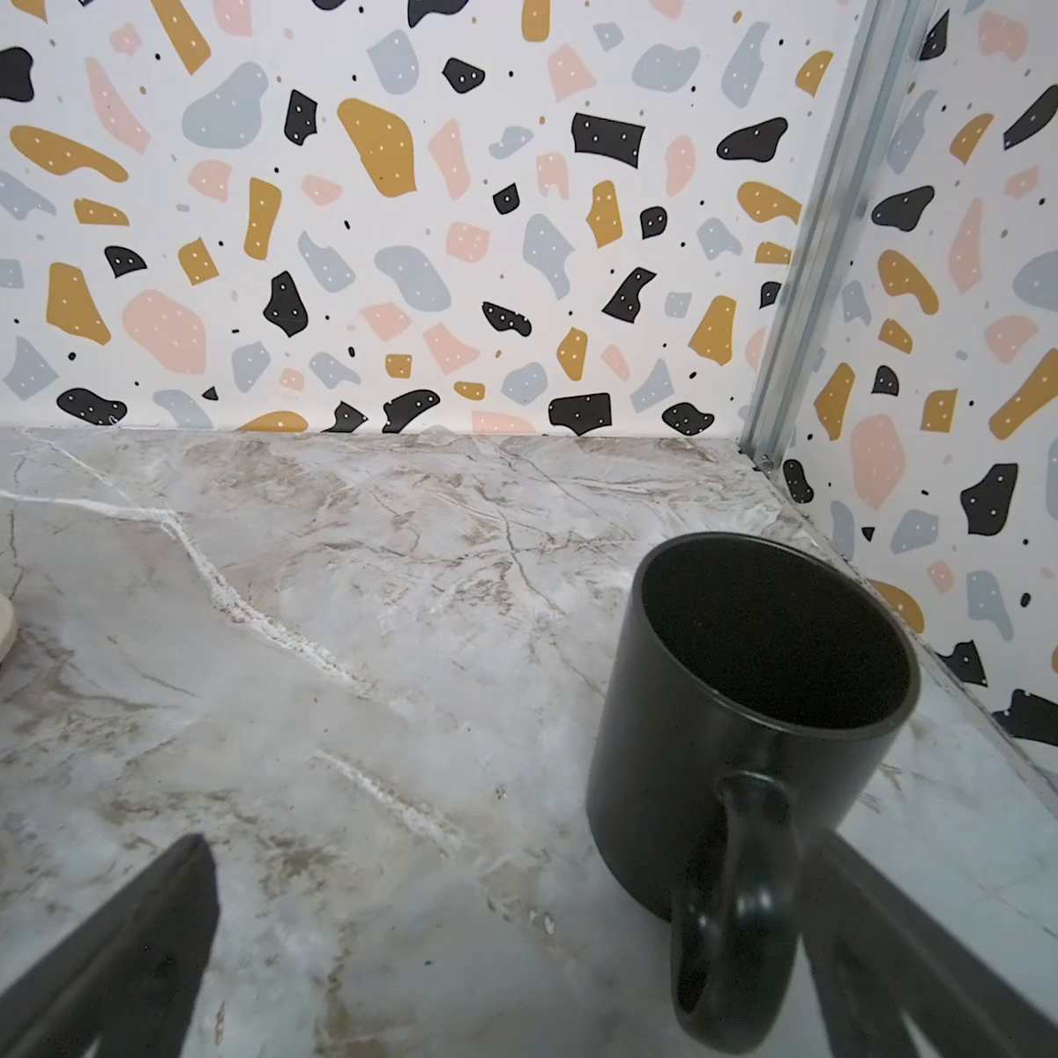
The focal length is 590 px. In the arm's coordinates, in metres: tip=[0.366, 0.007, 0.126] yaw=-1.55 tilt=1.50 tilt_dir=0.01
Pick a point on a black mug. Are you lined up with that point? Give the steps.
Black mug: pixel (764, 681)
Where the gripper would land if lowered vertically: below the image
Error right in the image: about 0.100 m
Error up in the image: about 0.109 m
Image right, in the arm's axes = (cos(yaw), sin(yaw)) = (cos(-1.55), sin(-1.55)) = (0.021, -1.000)
Image up, in the arm's axes = (-sin(yaw), cos(yaw)) = (1.000, 0.021)
Move = error right * image right + error up * image up = 0.100 * (0.021, -1.000) + 0.109 * (1.000, 0.021) = (0.111, -0.098) m
New position = tip + move = (0.366, 0.007) + (0.111, -0.098) = (0.477, -0.091) m
Length of the move = sqrt(0.111^2 + (-0.098)^2) = 0.148 m
Lined up (within 0.02 m)? 0.148 >= 0.02, so no
